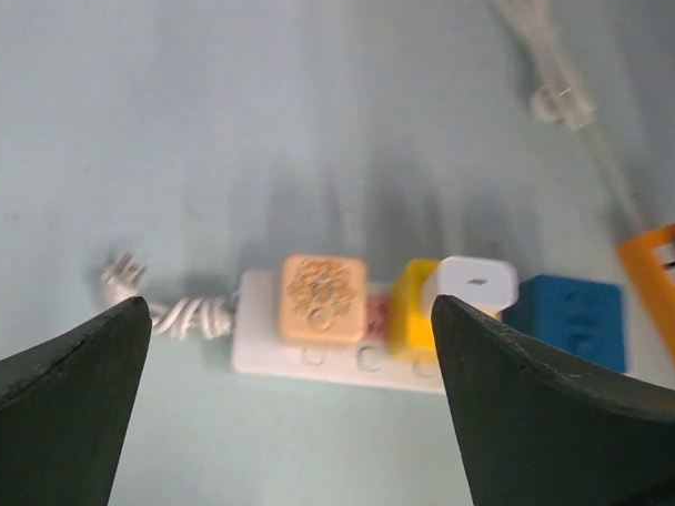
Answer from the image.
The depth at point [57, 239] is 391mm.
The estimated distance from point [57, 239] to point [380, 36] is 362mm.
In camera coordinates, point [161, 315] has a depth of 373mm.
